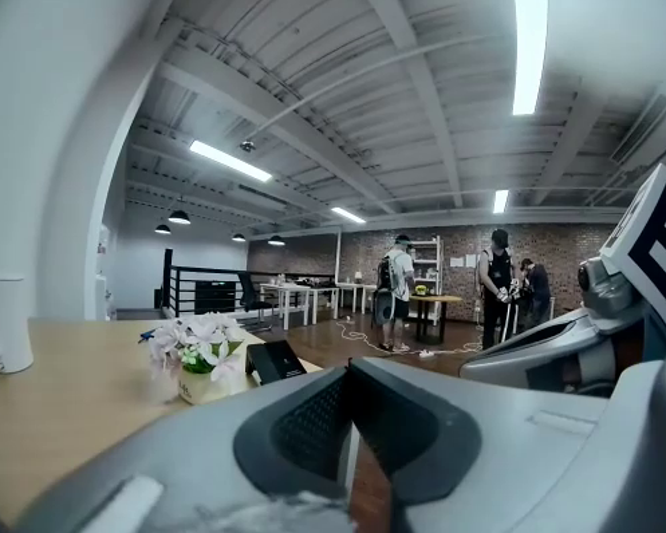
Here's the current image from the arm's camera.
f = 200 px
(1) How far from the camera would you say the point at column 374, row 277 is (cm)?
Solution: Maybe 539.0 cm.
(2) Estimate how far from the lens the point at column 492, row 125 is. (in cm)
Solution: I'd say 172.2 cm.
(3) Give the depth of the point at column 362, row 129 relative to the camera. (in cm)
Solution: It's about 233.9 cm away.
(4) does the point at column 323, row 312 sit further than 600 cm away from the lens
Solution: No
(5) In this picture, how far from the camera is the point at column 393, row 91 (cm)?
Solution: It's 163.5 cm away.
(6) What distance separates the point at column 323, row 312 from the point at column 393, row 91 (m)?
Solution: Just about 4.568 m.
